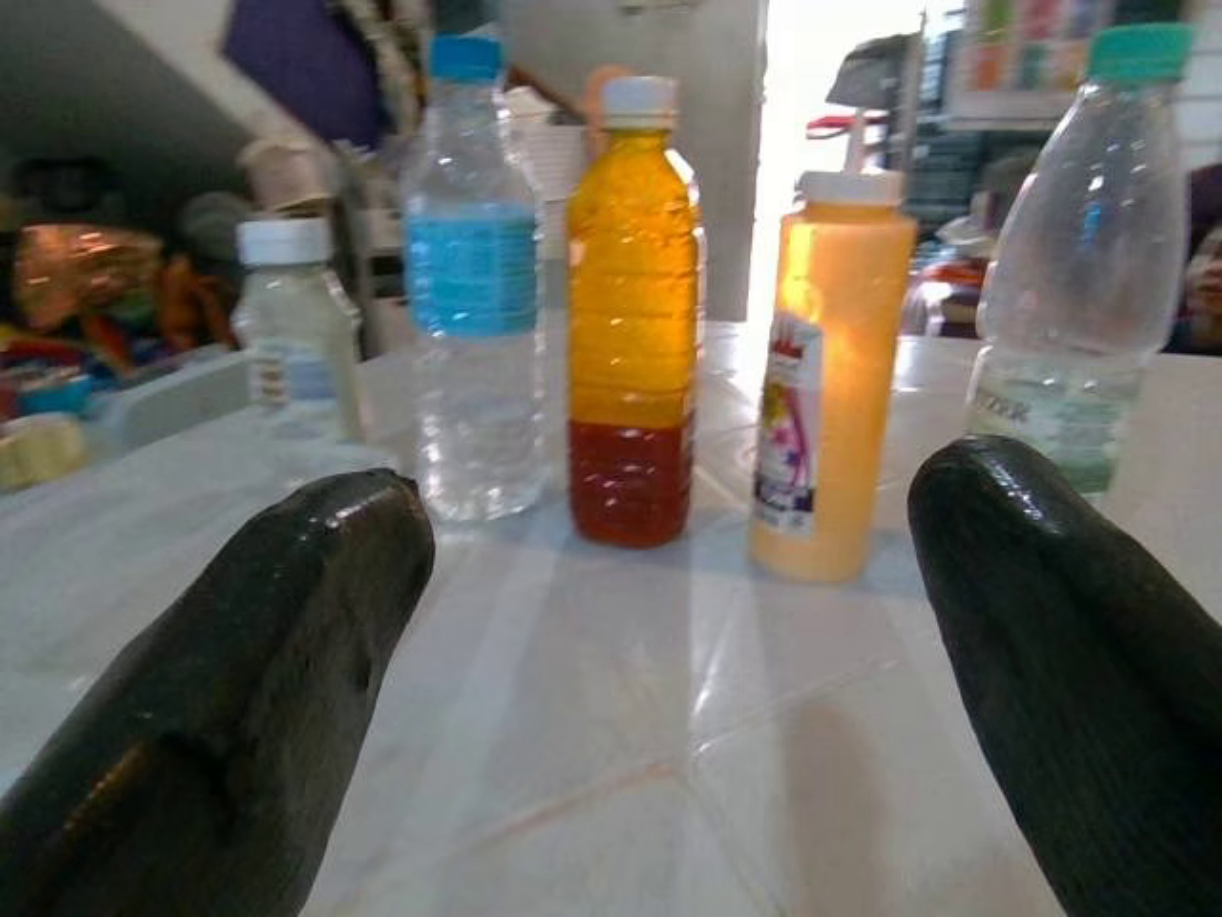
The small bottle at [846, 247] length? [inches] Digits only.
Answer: 6.4
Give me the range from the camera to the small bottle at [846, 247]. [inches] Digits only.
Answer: 11.2
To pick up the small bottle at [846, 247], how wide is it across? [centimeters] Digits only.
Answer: 4.8
